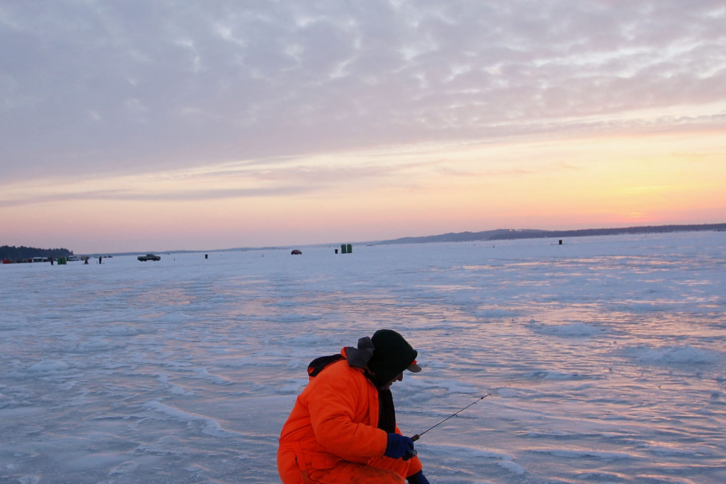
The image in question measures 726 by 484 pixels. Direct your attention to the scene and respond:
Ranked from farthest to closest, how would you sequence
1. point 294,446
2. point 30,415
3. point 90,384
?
point 90,384 → point 30,415 → point 294,446

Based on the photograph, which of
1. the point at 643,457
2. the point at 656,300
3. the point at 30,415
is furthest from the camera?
the point at 656,300

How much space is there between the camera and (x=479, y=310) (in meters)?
13.8

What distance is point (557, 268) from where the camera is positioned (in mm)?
28161

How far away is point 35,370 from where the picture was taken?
8.13m

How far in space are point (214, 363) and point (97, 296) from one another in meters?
14.1

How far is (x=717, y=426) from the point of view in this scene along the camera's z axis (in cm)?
558

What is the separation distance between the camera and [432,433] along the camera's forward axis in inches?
217

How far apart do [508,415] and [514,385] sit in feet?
3.97

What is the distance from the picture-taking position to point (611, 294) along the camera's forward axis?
53.0 feet

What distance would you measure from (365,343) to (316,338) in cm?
755

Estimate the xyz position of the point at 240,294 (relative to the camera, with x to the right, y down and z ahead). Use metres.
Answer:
(-3.66, 1.59, 19.71)

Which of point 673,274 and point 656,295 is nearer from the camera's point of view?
point 656,295

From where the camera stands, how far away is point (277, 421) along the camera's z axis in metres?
5.73

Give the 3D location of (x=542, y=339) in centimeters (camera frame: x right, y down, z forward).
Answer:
(248, 138, 1007)

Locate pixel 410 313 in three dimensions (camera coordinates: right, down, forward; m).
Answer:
(0.88, 1.42, 13.70)

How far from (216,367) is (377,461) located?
5.63m

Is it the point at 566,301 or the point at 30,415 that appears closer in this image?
the point at 30,415

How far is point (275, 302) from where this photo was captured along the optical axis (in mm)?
16876

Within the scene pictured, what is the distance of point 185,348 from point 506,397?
16.7 feet

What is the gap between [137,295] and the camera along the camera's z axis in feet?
68.1

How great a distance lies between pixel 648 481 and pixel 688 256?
32.0 m

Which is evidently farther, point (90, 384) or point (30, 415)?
point (90, 384)
